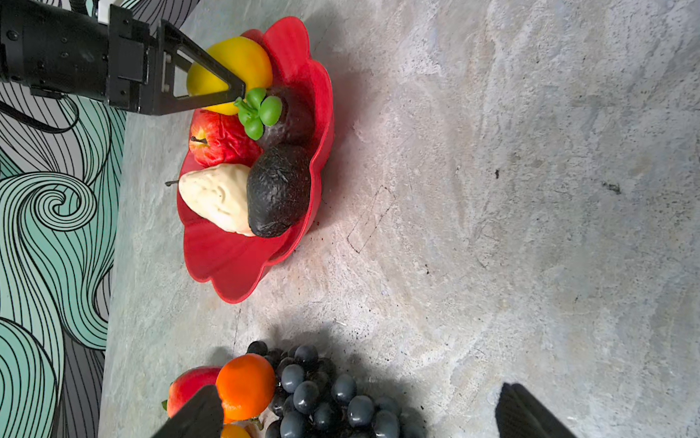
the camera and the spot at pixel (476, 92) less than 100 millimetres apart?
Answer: no
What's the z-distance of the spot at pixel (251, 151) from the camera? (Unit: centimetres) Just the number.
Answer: 35.0
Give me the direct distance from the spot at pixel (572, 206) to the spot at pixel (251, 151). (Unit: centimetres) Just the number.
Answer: 28.5
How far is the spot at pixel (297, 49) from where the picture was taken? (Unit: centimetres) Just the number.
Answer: 31.8
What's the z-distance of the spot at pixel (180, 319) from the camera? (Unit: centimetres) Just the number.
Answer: 47.7
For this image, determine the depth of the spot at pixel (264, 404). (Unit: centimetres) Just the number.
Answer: 25.7
